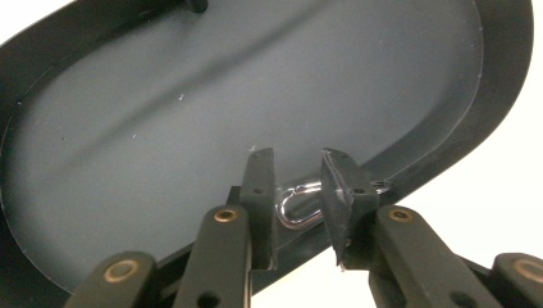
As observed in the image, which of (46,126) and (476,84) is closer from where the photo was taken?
(46,126)

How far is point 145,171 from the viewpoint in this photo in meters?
0.153

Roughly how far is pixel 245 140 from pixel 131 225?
7.8 centimetres

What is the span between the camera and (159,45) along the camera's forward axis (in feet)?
0.505

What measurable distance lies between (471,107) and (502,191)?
0.056 metres

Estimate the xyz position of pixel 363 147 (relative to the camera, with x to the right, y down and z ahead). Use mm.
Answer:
(54, -4, 162)

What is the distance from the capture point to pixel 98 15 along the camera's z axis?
0.449ft

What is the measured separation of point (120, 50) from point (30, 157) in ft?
0.247

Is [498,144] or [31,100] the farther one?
[498,144]

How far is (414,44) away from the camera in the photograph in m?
0.167

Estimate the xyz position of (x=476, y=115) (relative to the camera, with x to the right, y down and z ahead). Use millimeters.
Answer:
(119, -23, 161)

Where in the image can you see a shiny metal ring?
[297,206]

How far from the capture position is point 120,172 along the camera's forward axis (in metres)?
0.152

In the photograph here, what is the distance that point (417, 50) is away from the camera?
167 mm

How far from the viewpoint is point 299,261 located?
0.149 m

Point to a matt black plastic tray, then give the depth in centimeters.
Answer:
(192, 109), 15.5 centimeters

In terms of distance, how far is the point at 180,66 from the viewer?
0.508ft

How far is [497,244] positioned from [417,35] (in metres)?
0.136
